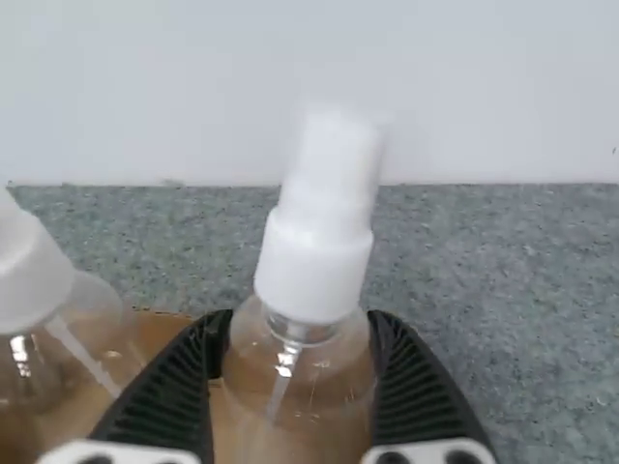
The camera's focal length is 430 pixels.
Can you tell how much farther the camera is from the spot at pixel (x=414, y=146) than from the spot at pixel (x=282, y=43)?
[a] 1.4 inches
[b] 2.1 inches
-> b
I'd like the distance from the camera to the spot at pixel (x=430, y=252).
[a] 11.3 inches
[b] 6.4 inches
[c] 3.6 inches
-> a
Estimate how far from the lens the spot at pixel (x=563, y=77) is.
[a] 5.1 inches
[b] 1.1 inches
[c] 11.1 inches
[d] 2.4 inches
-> c
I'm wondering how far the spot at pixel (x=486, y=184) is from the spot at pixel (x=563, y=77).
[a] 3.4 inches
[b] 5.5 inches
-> a
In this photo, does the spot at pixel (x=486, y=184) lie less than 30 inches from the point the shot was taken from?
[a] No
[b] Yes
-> b
